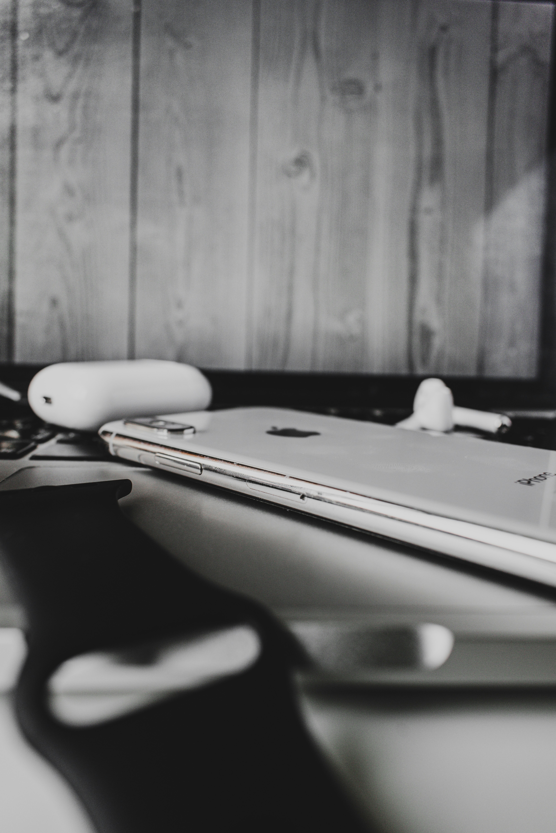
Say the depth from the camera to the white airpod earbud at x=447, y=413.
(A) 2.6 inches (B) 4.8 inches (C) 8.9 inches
(C)
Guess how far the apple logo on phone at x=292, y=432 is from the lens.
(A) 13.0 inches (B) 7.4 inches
(B)
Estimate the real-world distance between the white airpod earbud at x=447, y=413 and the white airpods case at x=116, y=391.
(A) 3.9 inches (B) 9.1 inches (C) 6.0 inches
(A)
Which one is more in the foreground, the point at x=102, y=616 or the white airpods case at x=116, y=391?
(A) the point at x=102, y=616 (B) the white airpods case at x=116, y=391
(A)
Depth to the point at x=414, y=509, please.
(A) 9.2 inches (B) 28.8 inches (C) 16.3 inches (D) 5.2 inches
(D)
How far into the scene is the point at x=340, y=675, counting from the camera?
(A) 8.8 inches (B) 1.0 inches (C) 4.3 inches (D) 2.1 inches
(C)
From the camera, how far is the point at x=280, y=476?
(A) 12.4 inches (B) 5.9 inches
(B)
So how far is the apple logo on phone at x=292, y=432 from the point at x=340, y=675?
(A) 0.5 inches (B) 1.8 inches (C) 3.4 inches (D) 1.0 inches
(C)
